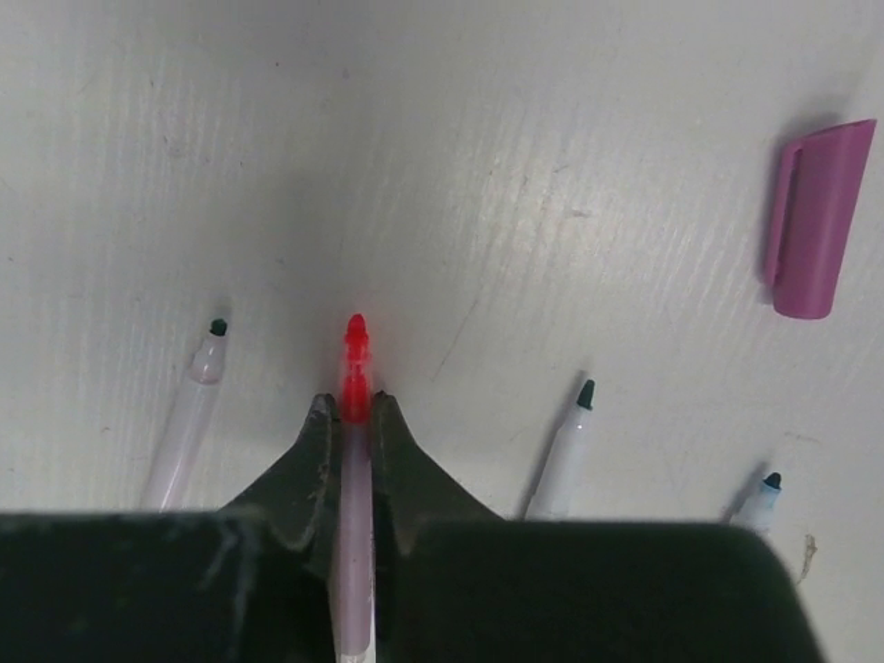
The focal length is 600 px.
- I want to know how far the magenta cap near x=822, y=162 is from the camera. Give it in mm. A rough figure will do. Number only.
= 122
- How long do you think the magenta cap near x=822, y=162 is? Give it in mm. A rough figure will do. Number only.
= 40
